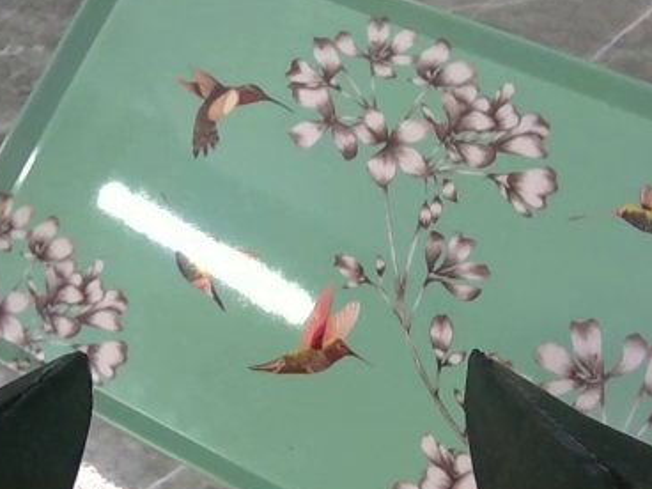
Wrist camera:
Question: How far does the spot at pixel column 429, row 66 lie from the point of view of this shot?
Answer: 44.0 cm.

Question: How far does the spot at pixel column 493, row 87 lie from the point of view of this shot?
Answer: 43.2 cm.

Question: How far does the spot at pixel column 615, row 186 lie from the point of view of this shot?
Answer: 40.8 cm.

Question: How far does the spot at pixel column 271, row 411 lie from the point of view of this shot?
Answer: 39.6 cm.

Question: How far does the spot at pixel column 172, row 465 lie from the point of view of this shot?
Answer: 39.9 cm.

Question: How far does the spot at pixel column 160, row 82 lie from the point of view of this shot?
Answer: 45.7 cm.

Question: What's the spatial distance between the spot at pixel column 429, row 66 and the spot at pixel column 160, row 82?
Answer: 17.3 cm.

Question: How far is the spot at pixel column 84, row 335 from where the picture was taken?
Answer: 41.9 cm.

